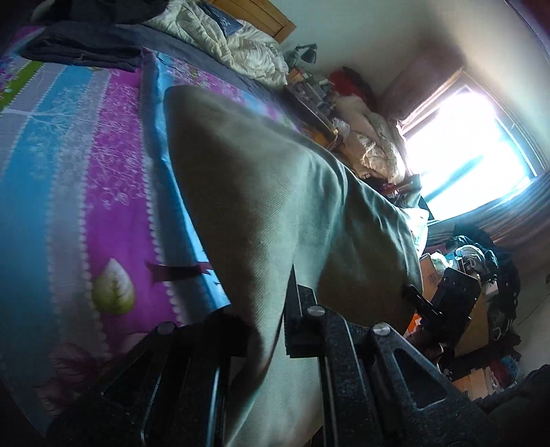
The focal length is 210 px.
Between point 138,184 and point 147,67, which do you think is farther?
point 147,67

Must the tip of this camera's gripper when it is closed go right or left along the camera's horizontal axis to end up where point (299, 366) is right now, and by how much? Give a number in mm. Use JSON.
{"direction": "right", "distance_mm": 26}

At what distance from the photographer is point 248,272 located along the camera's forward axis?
85mm

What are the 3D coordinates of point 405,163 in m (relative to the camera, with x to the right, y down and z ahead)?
(1.046, -0.433, 1.358)

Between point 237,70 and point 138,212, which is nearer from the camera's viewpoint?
point 138,212

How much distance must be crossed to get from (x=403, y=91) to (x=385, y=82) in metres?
0.335

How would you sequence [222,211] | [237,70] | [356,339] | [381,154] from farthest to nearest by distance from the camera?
[381,154] → [237,70] → [222,211] → [356,339]

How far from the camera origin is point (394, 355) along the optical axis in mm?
49

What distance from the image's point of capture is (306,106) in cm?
128.3

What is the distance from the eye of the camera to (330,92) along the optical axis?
1.717 m

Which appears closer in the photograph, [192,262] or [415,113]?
[192,262]

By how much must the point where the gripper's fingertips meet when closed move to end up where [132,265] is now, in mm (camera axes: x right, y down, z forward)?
(-126, 7, 29)

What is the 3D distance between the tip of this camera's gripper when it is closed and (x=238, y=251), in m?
0.049

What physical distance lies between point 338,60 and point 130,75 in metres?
2.207

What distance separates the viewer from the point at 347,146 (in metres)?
1.397

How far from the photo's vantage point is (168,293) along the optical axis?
6.58 inches

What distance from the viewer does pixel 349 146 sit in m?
1.383

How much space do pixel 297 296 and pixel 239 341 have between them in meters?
0.033

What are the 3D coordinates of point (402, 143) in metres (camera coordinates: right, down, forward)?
(1.041, -0.603, 1.351)

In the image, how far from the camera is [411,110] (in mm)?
1392

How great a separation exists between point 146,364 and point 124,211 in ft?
0.599

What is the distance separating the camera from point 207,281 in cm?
19.9

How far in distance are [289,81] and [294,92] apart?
0.394m

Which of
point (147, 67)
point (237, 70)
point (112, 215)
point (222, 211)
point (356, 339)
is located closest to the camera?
point (356, 339)

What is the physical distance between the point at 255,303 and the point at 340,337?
36 mm

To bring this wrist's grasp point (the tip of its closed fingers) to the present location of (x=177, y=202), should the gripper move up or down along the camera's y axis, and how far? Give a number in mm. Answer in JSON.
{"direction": "up", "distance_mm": 55}

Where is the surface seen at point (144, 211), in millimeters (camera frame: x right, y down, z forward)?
(-135, -8, 198)
